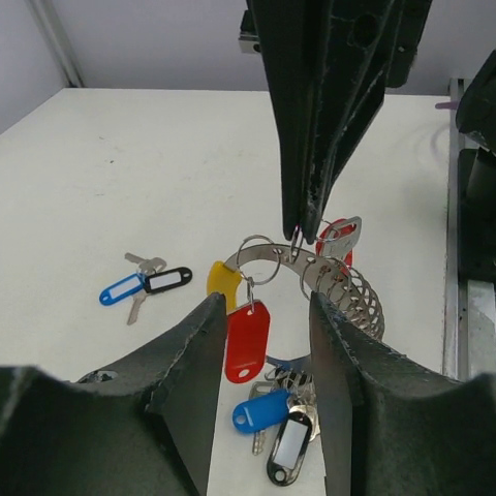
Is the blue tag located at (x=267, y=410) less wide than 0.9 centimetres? no
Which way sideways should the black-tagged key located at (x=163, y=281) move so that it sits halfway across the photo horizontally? right
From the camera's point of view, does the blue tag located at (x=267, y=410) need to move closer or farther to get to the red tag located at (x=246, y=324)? closer
